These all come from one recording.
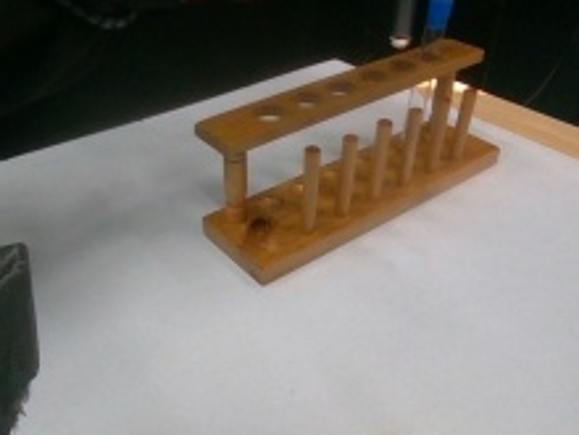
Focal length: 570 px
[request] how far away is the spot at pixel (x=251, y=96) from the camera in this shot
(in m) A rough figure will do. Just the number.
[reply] 0.58
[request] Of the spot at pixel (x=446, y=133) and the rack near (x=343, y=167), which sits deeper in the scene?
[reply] spot at pixel (x=446, y=133)
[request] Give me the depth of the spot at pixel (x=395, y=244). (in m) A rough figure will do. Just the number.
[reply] 0.39
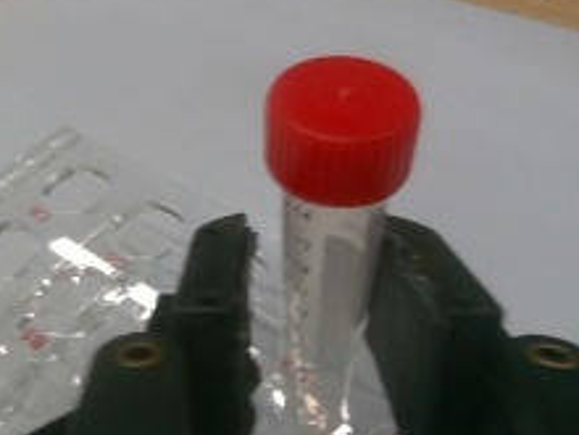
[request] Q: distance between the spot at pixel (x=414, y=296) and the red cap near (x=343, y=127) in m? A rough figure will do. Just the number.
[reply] 0.03
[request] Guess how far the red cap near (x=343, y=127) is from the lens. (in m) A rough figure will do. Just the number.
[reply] 0.06
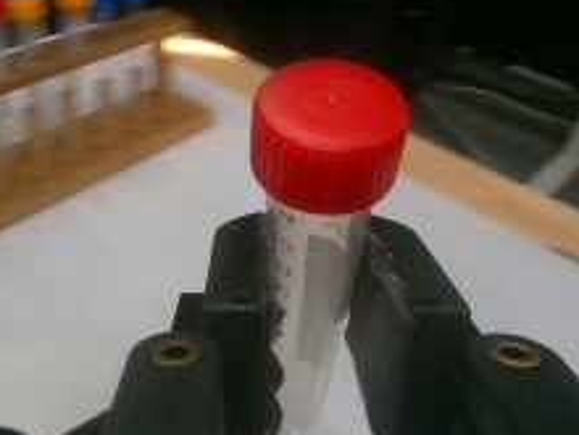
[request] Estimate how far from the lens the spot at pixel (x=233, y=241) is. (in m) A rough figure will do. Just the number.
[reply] 0.09
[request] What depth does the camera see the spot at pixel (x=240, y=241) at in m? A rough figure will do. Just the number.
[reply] 0.09
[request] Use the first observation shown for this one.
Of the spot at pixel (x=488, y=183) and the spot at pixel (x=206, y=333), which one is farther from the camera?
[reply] spot at pixel (x=488, y=183)
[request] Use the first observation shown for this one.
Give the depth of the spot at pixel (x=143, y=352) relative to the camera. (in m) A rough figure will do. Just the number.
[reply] 0.30
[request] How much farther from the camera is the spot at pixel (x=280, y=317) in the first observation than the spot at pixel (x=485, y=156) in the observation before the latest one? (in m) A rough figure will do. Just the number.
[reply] 0.07
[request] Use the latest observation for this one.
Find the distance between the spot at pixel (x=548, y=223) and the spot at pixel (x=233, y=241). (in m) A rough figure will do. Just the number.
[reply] 0.45
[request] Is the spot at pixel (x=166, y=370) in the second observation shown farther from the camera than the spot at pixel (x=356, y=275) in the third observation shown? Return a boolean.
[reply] False
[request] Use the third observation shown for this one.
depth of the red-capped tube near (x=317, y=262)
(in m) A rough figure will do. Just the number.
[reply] 0.08
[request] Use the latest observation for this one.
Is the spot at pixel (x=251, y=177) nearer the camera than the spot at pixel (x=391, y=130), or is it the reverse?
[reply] spot at pixel (x=391, y=130)
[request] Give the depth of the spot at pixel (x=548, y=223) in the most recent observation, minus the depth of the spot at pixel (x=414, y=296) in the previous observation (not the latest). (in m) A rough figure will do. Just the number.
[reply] 0.40
